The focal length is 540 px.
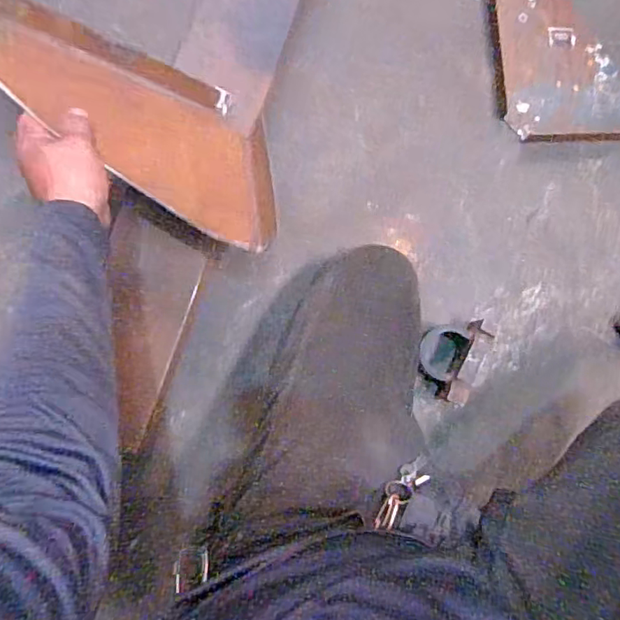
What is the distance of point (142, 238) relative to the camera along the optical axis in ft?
2.321

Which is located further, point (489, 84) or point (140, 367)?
point (489, 84)

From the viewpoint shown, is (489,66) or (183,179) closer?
(183,179)

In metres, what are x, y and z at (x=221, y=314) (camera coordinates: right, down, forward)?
(-0.122, 0.006, 0.804)

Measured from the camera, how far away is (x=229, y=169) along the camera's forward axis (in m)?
0.672

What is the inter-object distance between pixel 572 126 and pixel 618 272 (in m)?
0.246

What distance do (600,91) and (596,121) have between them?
0.061 meters

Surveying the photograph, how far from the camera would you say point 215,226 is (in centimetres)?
61.0

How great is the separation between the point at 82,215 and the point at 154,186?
0.340 ft

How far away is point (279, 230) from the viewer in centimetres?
81.9

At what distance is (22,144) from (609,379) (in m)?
0.821

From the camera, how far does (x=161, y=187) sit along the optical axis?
60.9 centimetres

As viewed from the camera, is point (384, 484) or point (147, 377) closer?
point (384, 484)

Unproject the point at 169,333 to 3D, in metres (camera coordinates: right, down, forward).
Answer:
(-0.177, 0.030, 0.733)

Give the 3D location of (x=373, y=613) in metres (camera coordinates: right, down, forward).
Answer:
(0.044, 0.205, 0.359)

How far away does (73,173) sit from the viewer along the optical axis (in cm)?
53.3

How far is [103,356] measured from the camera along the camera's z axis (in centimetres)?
47.0

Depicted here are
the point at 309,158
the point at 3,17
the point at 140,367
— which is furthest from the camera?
the point at 309,158

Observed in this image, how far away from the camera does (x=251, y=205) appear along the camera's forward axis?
2.152ft

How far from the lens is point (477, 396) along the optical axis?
79.7cm

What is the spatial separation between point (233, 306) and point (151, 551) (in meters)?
0.338

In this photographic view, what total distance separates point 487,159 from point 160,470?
2.179 ft

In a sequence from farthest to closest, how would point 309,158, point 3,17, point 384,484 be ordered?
point 309,158 > point 3,17 > point 384,484
